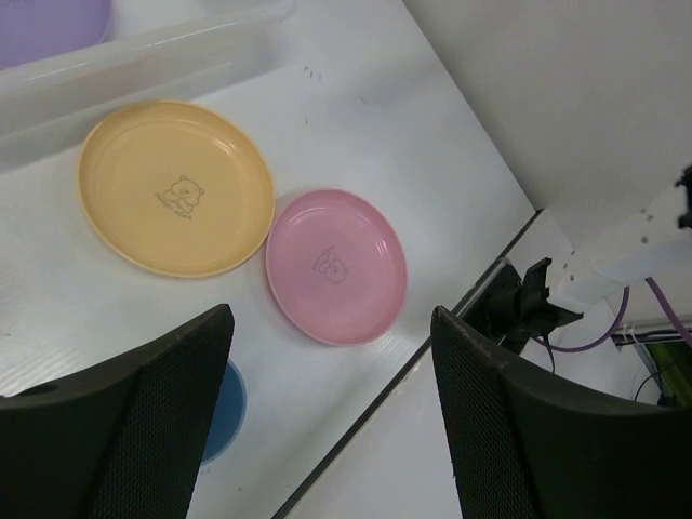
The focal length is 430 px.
pixel (239, 359) depth value ... 447 millimeters
measured depth of pixel (214, 477) ... 405 millimeters
pixel (601, 303) depth value ... 833 millimeters
pixel (88, 171) camera range ... 413 millimeters
pixel (364, 321) z distance from camera ... 538 millimeters
lens-to-pixel (242, 138) distance ... 500 millimeters
